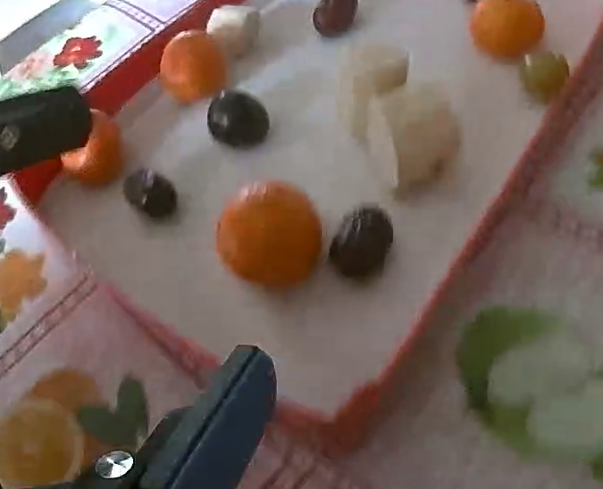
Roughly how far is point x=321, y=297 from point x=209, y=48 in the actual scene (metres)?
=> Around 0.139 metres.
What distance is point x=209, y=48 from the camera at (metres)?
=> Around 0.255 metres.
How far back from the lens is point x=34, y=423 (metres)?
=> Around 0.187 metres.
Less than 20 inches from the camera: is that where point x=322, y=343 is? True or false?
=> True.
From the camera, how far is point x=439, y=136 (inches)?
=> Around 7.5 inches.
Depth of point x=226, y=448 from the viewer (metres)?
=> Around 0.093 metres.
